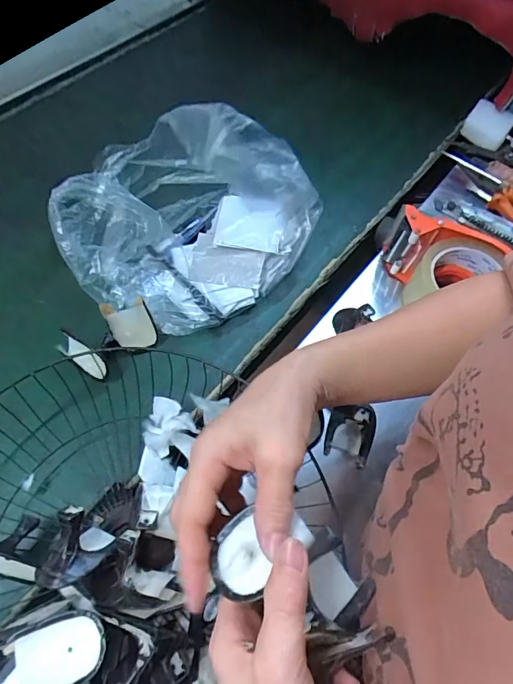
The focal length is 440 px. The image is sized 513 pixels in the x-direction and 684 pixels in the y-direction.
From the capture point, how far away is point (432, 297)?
34.3cm

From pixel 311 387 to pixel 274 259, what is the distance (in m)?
0.297

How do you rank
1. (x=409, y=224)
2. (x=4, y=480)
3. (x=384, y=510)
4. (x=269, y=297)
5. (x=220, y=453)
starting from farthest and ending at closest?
(x=269, y=297) > (x=409, y=224) > (x=4, y=480) > (x=384, y=510) > (x=220, y=453)

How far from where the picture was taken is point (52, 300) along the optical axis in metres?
0.526

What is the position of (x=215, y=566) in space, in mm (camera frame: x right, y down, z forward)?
(-25, 135, 263)

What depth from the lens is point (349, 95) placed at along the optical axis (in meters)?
0.876

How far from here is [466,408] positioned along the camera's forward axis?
7.99 inches

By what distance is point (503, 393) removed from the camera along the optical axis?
0.189m

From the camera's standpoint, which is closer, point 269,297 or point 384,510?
point 384,510

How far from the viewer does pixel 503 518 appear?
0.169 metres

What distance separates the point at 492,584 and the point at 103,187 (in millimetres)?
510

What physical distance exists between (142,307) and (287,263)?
0.635 ft

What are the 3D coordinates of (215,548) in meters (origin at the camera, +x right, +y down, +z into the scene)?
(-0.026, 0.128, 0.271)

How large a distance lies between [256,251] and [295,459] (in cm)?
34.0

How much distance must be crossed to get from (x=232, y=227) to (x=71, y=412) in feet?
0.918

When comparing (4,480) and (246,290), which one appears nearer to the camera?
(4,480)

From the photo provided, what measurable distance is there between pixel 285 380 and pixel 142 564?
8.48 inches

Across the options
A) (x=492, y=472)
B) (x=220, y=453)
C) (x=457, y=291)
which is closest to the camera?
(x=492, y=472)

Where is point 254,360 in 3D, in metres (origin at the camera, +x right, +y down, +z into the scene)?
(-0.003, 0.022, 0.517)

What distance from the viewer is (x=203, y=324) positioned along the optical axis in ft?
1.661

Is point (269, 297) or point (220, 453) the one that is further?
point (269, 297)

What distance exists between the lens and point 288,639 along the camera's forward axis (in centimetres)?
21.4

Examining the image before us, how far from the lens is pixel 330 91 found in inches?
34.95
